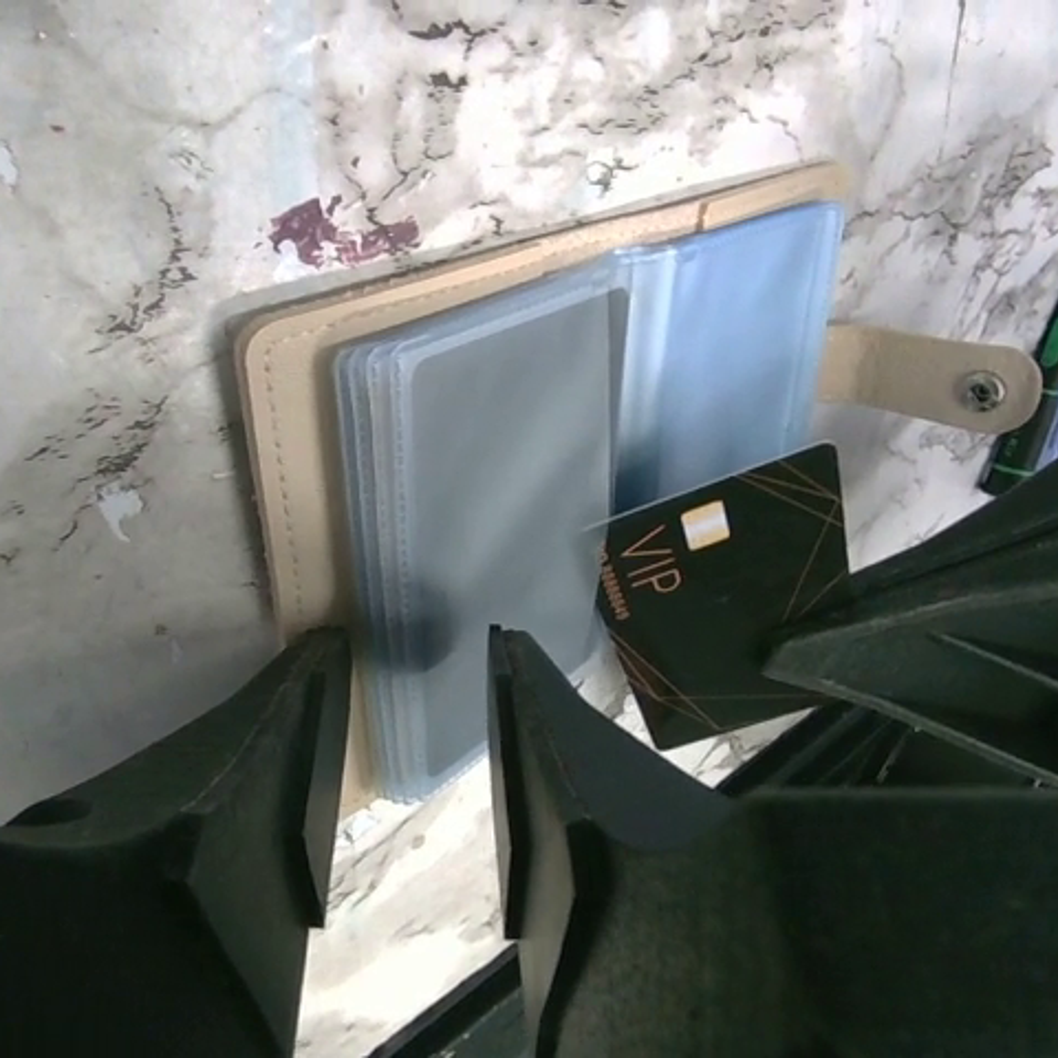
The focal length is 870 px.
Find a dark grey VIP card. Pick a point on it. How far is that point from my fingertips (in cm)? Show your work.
Where the fingertips would meet: pixel (415, 649), depth ~ 14.9 cm
Dark grey VIP card: pixel (719, 563), depth ~ 18.3 cm
Ahead = object depth - fingertip depth = 18.3 - 14.9 = 3.4 cm
Right of the fingertips ~ 6.3 cm
Down from the fingertips ~ -1.4 cm
Distance = sqrt(ahead**2 + right**2 + down**2) = sqrt(3.4**2 + 6.3**2 + (-1.4)**2) = 7.3 cm
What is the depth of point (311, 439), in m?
0.129
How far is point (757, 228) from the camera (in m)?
0.176
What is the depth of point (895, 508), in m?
0.326
